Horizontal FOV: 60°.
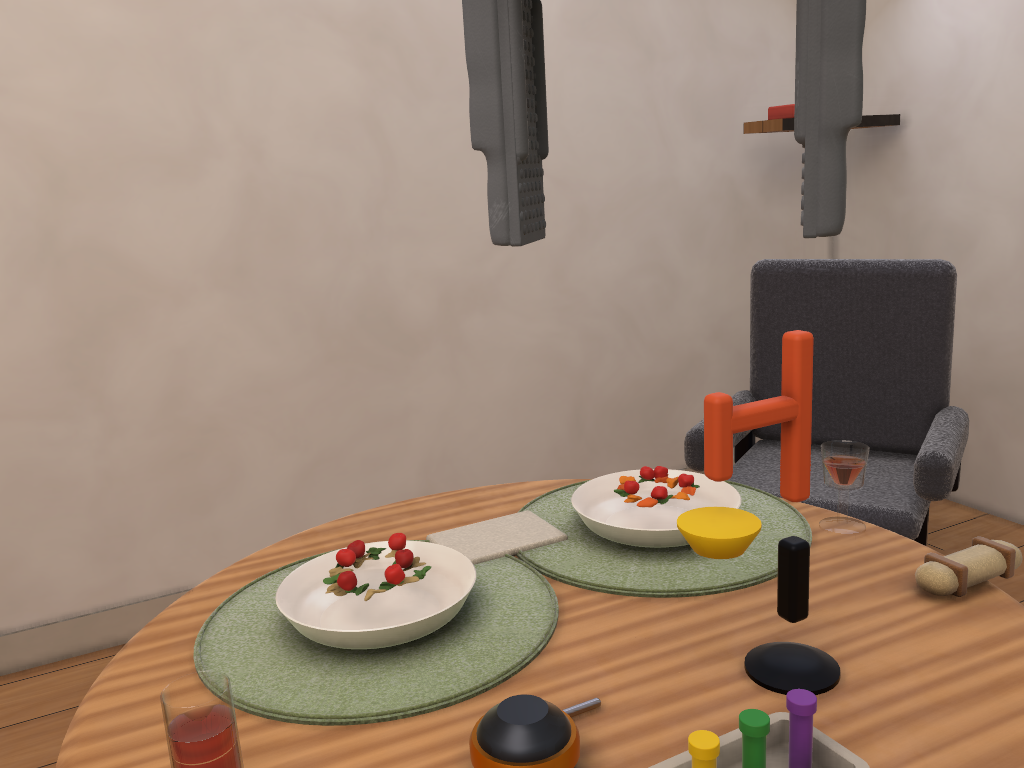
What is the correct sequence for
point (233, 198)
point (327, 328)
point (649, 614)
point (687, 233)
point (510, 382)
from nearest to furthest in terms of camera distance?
point (649, 614) → point (233, 198) → point (327, 328) → point (510, 382) → point (687, 233)

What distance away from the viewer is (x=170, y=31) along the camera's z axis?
2491 mm

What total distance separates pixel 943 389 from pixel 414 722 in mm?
2074

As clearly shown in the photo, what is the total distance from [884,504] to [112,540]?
2.19m

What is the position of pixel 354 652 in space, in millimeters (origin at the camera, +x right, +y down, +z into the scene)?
(-204, 347, 1154)

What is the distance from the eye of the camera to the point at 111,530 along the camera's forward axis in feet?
8.75

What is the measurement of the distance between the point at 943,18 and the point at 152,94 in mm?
2669

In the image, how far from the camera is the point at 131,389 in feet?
8.59

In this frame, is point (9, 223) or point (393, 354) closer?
point (9, 223)

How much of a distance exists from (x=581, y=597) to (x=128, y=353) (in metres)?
1.84

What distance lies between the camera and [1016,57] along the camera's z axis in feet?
9.69

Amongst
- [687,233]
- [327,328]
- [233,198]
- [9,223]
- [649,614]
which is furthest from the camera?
[687,233]

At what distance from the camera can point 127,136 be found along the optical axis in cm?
249.1

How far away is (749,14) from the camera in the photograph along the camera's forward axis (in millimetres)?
3367

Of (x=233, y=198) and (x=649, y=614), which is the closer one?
(x=649, y=614)

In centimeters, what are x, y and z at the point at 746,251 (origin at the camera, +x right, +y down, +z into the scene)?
(93.9, -53.1, 357.2)

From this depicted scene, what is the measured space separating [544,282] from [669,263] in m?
0.55

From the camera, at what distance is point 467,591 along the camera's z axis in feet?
3.92

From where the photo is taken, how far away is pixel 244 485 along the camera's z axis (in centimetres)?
282.3

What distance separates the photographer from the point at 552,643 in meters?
1.16

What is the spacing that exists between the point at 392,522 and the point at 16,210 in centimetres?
155.6

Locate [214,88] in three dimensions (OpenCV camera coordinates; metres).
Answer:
(-0.857, -0.852, 2.570)

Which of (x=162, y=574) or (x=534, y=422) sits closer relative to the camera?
(x=162, y=574)
